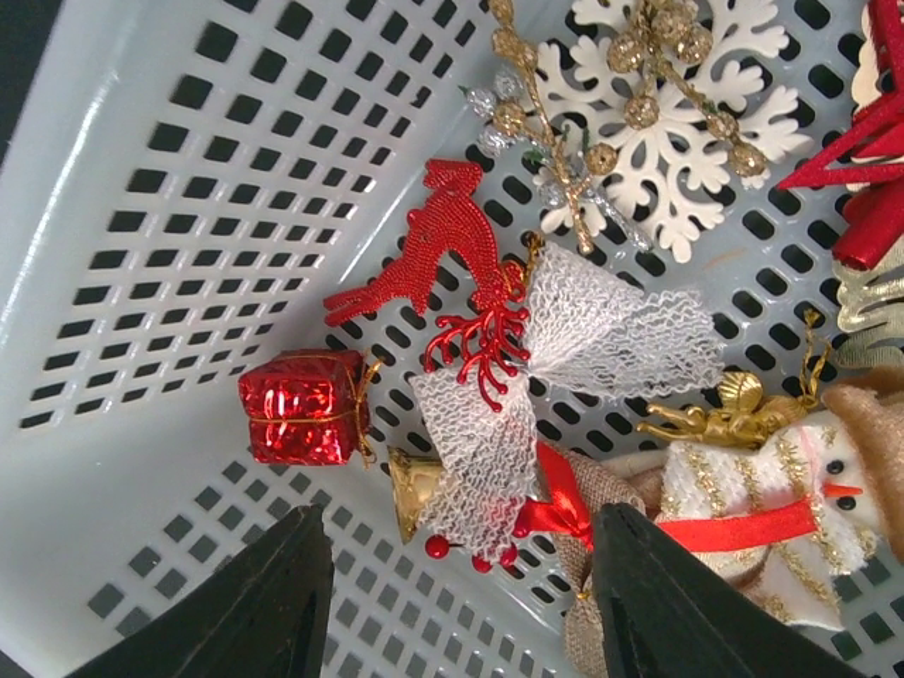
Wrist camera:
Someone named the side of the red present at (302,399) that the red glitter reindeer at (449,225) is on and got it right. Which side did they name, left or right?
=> right
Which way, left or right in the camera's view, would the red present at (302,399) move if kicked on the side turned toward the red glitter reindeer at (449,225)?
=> left
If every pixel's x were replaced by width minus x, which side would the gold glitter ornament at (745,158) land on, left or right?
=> left
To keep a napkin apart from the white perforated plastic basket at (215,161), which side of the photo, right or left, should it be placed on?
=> right
